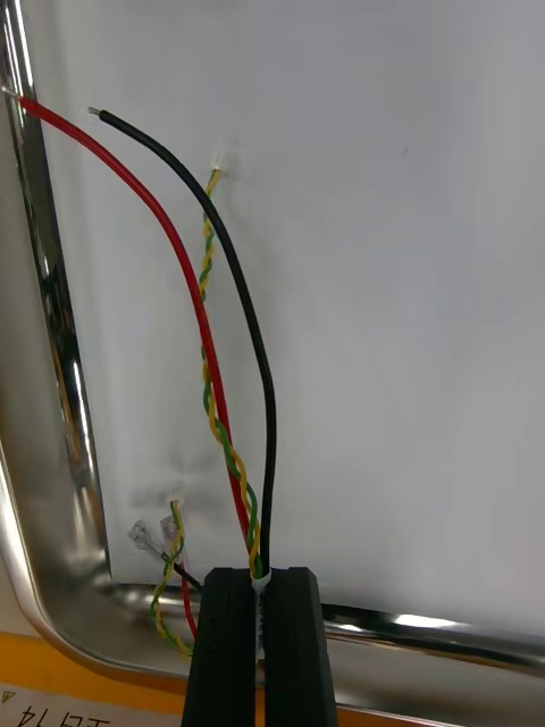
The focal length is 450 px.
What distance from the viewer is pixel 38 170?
0.412 feet

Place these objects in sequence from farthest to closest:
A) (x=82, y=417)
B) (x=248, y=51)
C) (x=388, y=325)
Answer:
(x=82, y=417) → (x=388, y=325) → (x=248, y=51)

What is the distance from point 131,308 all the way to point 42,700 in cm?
18.7

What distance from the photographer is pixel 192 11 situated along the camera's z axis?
10.6 cm

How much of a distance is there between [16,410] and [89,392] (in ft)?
0.083

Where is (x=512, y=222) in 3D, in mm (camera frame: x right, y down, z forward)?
(64, -36, 113)

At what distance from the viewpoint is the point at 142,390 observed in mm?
151

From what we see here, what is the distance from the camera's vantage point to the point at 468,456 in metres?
0.141

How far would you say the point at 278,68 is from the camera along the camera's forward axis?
0.355ft

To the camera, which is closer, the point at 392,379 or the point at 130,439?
the point at 392,379

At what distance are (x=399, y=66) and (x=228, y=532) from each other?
155mm

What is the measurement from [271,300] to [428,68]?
6.8cm

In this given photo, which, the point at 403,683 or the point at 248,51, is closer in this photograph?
the point at 248,51

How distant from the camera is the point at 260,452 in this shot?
0.501ft

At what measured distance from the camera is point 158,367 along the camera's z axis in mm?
146

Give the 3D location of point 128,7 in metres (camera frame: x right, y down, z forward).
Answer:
(-0.033, -0.087, 0.108)

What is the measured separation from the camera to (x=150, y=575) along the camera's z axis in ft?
0.606

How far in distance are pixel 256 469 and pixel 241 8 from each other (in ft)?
0.430

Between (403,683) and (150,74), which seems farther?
(403,683)

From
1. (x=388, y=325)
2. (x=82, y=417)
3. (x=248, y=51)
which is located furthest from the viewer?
(x=82, y=417)

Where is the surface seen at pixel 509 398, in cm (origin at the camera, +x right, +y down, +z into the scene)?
(7.3, 1.0, 13.1)

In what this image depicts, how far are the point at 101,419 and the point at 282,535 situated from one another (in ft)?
0.256

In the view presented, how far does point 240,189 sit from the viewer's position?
121 mm
